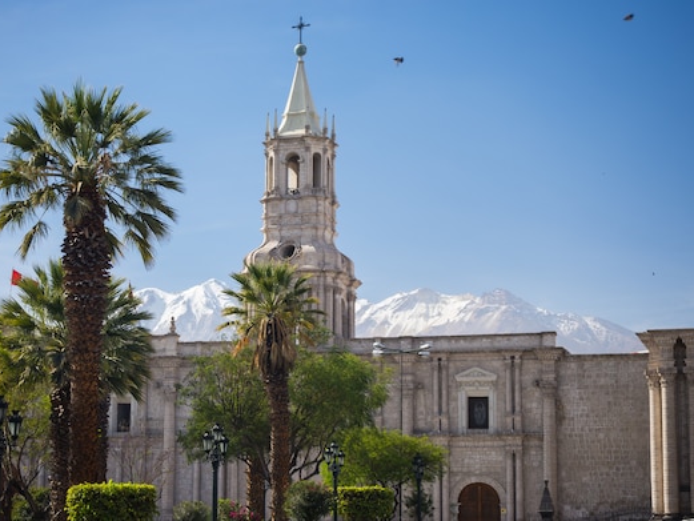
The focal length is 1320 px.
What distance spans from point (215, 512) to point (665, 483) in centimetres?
2328

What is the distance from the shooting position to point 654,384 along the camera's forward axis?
1971 inches

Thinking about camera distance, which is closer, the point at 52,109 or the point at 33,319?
the point at 52,109

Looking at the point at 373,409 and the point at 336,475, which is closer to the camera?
the point at 336,475

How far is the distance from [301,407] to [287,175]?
16736 mm

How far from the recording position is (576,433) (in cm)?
5600

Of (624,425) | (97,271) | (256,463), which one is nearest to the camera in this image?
(97,271)

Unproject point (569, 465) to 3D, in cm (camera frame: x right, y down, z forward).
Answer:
(938, 865, 5594)

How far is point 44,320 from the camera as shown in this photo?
1419 inches

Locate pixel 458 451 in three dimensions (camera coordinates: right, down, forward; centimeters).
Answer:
(481, 819, 5702)

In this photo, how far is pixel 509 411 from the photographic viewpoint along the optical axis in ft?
185

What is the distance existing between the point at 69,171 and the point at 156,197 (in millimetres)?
2122

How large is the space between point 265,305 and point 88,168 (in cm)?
1318

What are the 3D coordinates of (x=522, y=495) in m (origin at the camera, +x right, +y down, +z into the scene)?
(7.40, 9.86, 55.79)

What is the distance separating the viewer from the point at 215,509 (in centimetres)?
3039

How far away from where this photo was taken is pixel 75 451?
27.5m

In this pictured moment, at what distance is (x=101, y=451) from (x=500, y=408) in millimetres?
22523

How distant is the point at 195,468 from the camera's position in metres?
59.9

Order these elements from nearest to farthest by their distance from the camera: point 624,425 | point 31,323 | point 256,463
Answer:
point 31,323 < point 256,463 < point 624,425

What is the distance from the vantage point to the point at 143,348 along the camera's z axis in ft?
125

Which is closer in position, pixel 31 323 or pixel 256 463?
pixel 31 323

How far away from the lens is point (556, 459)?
5587 cm

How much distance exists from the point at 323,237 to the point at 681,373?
18459 mm
